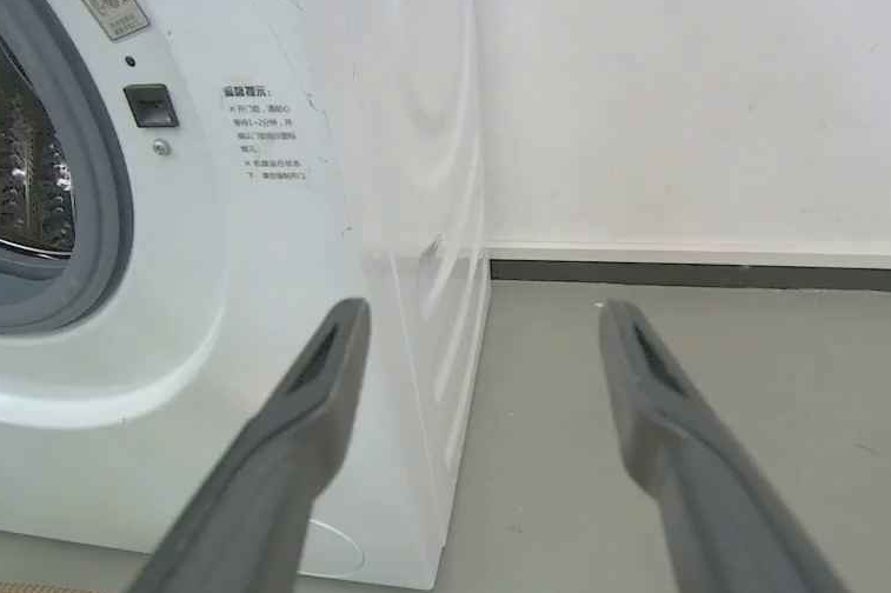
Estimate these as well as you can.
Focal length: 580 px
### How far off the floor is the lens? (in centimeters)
~57.7 centimetres.

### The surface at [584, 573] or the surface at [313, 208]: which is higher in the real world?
The surface at [313, 208].

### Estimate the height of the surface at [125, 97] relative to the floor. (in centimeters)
~49.1 centimetres.

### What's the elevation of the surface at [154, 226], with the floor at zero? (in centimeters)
~41.2 centimetres.

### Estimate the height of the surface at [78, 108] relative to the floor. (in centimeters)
~48.6 centimetres.

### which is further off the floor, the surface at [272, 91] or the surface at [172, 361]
The surface at [272, 91].

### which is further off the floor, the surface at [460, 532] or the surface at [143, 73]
The surface at [143, 73].

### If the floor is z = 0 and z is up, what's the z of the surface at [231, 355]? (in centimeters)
~33.0 centimetres.

